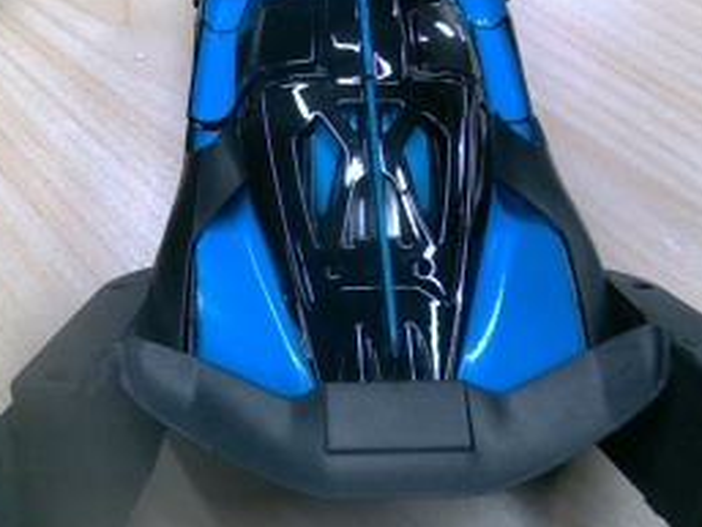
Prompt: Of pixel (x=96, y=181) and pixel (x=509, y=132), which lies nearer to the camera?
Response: pixel (x=509, y=132)

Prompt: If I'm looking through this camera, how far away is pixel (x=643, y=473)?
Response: 77mm

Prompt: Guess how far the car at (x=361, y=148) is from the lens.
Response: 77mm

